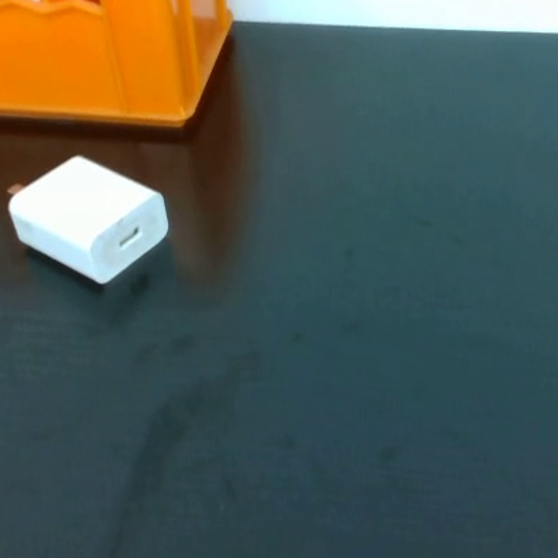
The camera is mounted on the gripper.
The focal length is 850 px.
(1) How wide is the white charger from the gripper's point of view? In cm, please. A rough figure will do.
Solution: 6 cm
